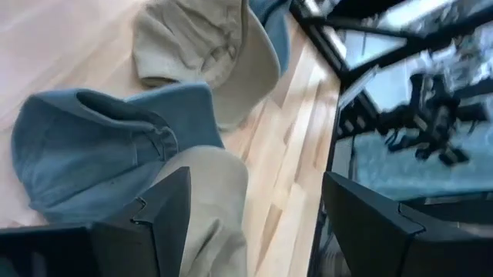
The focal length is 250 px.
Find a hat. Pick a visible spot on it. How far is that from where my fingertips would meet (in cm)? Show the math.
Where the fingertips would meet: at (271, 184), depth ≈ 11.0 cm
Hat: at (202, 42), depth ≈ 40.4 cm
Ahead = object depth - fingertip depth = 40.4 - 11.0 = 29.4 cm
Right of the fingertips ≈ -8.3 cm
Down from the fingertips ≈ -17.9 cm
Distance = √(ahead² + right² + down²) = √(29.4² + (-8.3)² + (-17.9)²) = 35.4 cm
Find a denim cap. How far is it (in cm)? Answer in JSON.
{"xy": [96, 141], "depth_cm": 26.7}
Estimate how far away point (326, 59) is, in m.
0.795
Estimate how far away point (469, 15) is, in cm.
57.5
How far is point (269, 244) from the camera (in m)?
0.431
